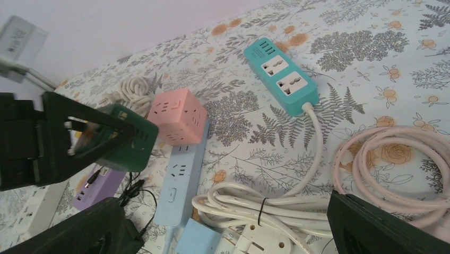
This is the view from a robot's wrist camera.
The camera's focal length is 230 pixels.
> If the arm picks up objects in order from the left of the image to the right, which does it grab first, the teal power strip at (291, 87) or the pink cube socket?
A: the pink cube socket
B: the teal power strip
A
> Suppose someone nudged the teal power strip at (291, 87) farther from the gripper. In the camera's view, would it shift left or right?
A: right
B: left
A
